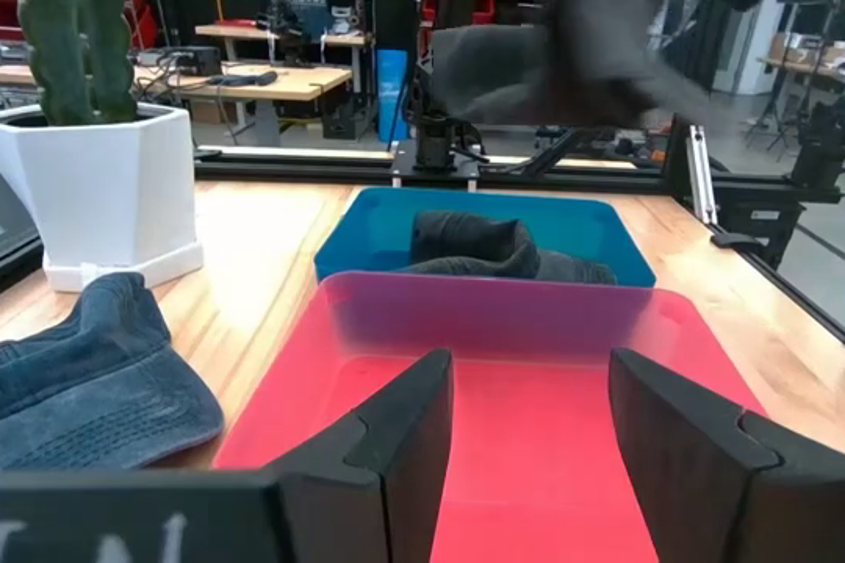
Would you say the blue hat at pixel (77, 390) is less than 0.1 meters from the gripper's fingertips? Format: JSON
Answer: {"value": false}
Distance from the jaw tips to the red bin at pixel (499, 438) along the approach axis, in m? A rough figure will do. Format: JSON
Answer: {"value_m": 0.17}
Could you tell me the side and height adjustment to line the gripper up with the red bin at pixel (499, 438), in m? A rough figure will do. Format: JSON Count right and up as positive.
Answer: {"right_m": 0.00, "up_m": -0.14}
